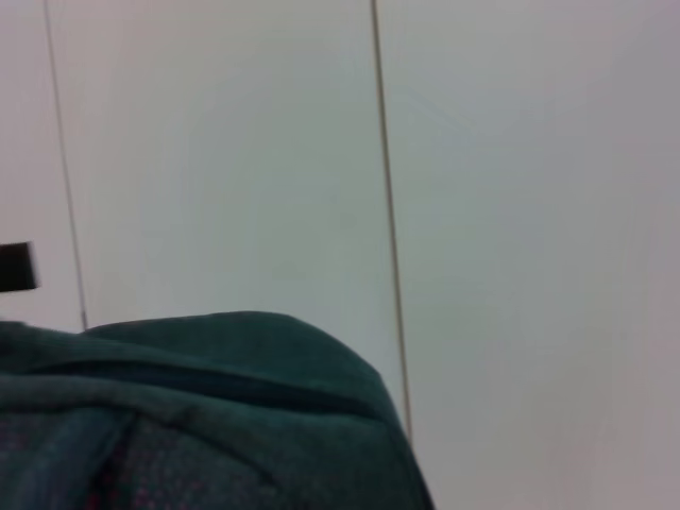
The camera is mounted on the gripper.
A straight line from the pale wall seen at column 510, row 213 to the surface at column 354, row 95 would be 15 cm long.
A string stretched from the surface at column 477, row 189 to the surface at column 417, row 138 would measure 6 cm.
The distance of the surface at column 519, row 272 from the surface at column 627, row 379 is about 9 cm.
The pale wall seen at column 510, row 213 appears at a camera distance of 43 cm.
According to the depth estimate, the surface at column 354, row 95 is 48 cm from the camera.
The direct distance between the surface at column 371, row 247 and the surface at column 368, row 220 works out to 2 cm.
